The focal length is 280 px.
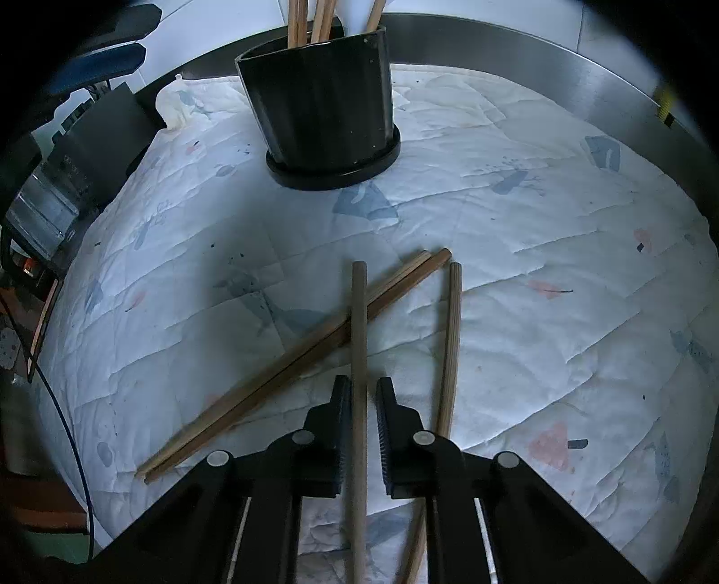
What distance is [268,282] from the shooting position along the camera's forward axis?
6.22 inches

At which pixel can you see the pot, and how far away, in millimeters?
(321,103), 127 millimeters

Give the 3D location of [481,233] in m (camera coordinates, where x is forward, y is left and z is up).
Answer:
(0.157, -0.076, 0.048)

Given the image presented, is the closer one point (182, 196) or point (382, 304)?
point (382, 304)

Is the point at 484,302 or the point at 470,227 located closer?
the point at 484,302

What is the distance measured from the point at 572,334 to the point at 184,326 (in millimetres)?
239

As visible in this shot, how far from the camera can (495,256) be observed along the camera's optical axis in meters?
0.15

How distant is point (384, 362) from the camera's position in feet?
0.43

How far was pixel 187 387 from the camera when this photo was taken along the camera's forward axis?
136 millimetres

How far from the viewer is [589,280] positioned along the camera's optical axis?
0.442ft

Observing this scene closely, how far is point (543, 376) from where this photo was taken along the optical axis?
0.12m

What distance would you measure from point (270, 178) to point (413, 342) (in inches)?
6.90

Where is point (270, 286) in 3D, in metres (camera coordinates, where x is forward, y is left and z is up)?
(0.157, 0.054, 0.014)

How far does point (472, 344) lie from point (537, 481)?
8.3 centimetres

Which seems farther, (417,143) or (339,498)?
(417,143)

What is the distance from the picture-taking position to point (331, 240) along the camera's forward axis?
16.6cm

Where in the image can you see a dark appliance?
[90, 148]

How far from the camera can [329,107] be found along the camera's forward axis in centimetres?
13.0

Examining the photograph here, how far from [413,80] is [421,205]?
0.18m
